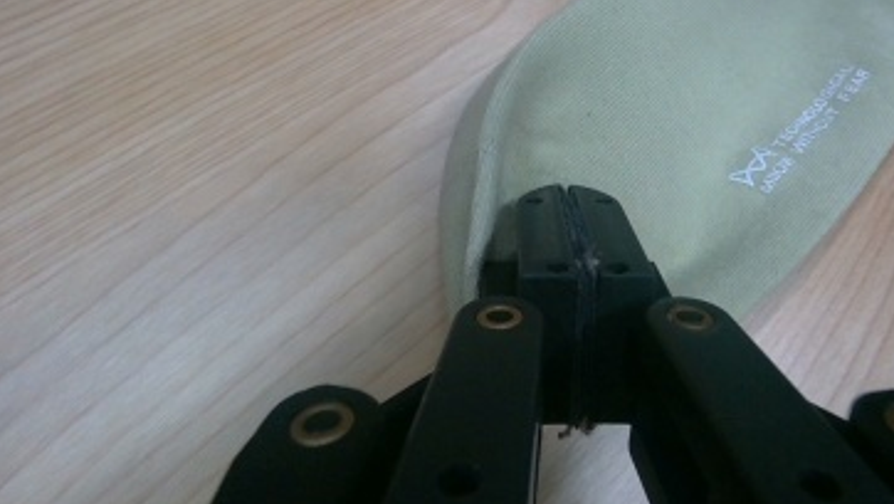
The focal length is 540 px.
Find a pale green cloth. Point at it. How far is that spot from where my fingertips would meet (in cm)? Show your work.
Where the fingertips would meet: at (559, 251), depth ≈ 11.4 cm
Pale green cloth: at (712, 95), depth ≈ 12.0 cm
Forward = object depth - fingertip depth = 12.0 - 11.4 = 0.6 cm
Right of the fingertips ≈ 3.5 cm
Down from the fingertips ≈ -3.5 cm
Total distance = √(forward² + right² + down²) = √(0.6² + 3.5² + (-3.5)²) = 5.0 cm
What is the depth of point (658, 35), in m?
0.124
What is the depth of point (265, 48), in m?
0.124
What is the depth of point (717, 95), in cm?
12.1
